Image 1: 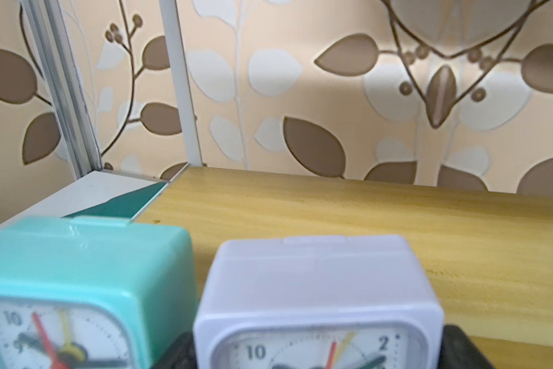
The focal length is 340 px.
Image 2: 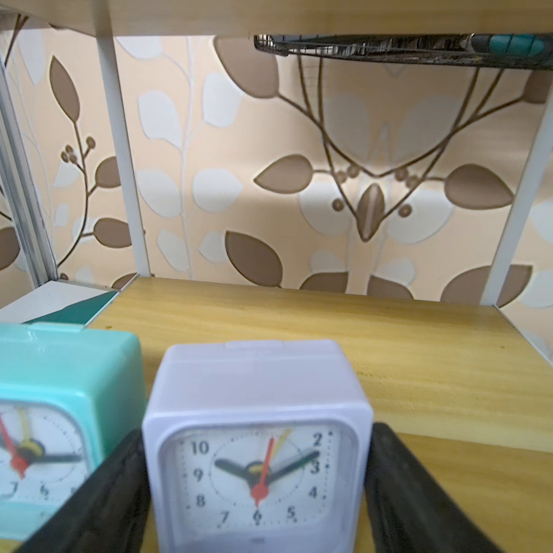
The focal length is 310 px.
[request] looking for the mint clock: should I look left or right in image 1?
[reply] left
